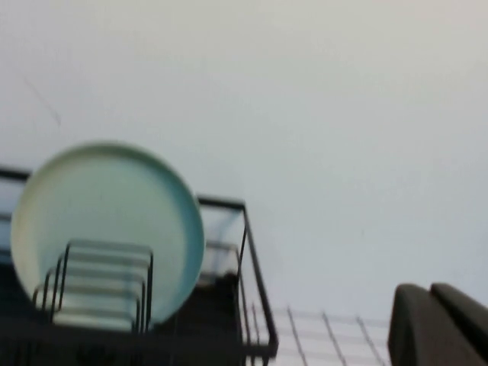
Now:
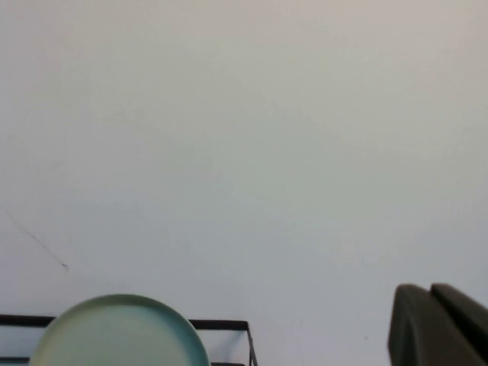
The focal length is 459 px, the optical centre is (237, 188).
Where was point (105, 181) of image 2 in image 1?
[101, 36]
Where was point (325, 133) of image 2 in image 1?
[349, 10]
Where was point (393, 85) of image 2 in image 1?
out of view
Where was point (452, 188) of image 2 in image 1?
[473, 90]
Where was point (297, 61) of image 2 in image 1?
out of view
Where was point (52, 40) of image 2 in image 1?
out of view
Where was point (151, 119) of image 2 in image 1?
out of view
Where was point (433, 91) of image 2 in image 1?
out of view
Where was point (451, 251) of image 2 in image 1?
[459, 156]
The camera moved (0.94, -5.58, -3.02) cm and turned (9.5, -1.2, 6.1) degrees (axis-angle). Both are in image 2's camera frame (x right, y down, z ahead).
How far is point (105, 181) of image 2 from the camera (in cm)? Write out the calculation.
In image 1: (101, 36)
Lens distortion: small
Without the rotation = (101, 36) rotated by (-9.5, 1.2, -6.1) degrees = (105, 131)
Shift in y = 131 - 181 = -50 px
Pixels from centre = 131 - 188 = -57 px
Depth = (focal length * move down - pixels from centre * move ahead) / shift = (459 * (-5.58) - (-57) * (-3.02)) / (-50) = (-2561.22 - 172.14) / (-50) = -2733.36 / (-50) = 54.7 cm
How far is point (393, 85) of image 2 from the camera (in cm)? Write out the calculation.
In image 1: out of view, so can't triangulate
Depth ~ 59.2 cm
